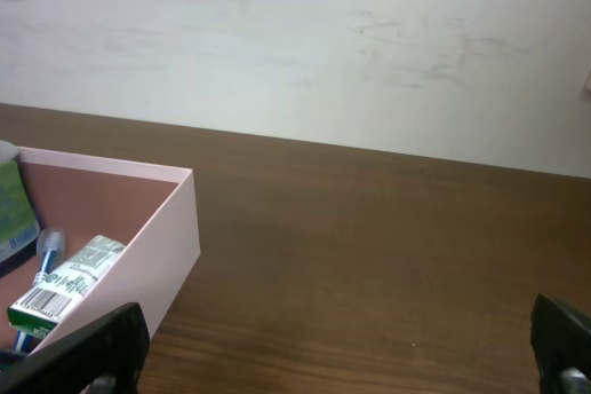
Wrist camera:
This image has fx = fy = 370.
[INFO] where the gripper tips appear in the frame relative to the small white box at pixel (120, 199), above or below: below
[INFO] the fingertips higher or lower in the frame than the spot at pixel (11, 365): higher
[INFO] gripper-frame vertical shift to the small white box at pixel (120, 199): 0.078 m down
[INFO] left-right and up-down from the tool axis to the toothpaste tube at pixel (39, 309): 0.187 m to the left, 0.101 m down
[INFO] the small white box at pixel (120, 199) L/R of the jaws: left
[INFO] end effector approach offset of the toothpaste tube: 0.111 m
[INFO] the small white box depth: 0.334 m
